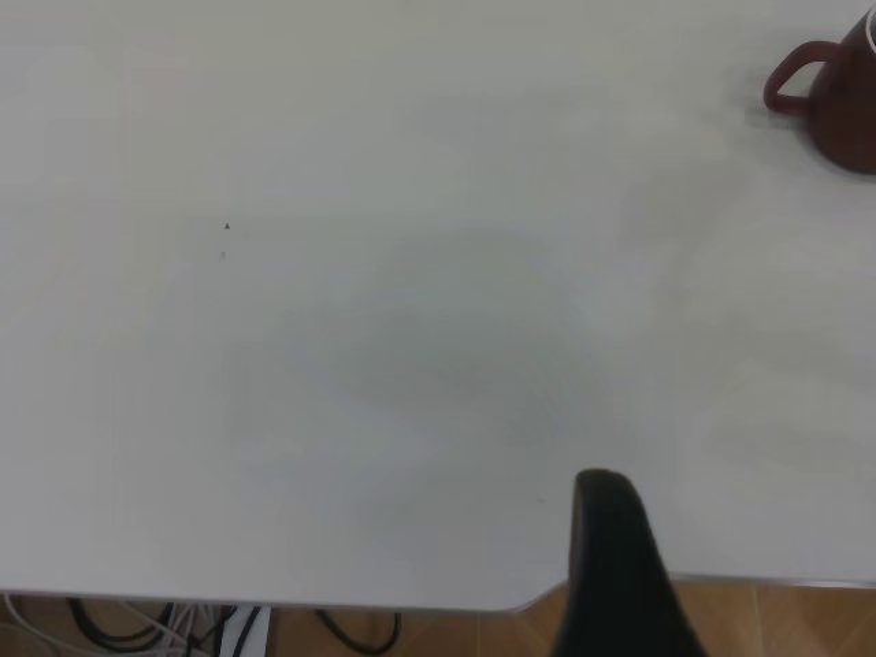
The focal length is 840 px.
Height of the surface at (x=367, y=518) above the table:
0.0 cm
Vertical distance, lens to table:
48.1 cm
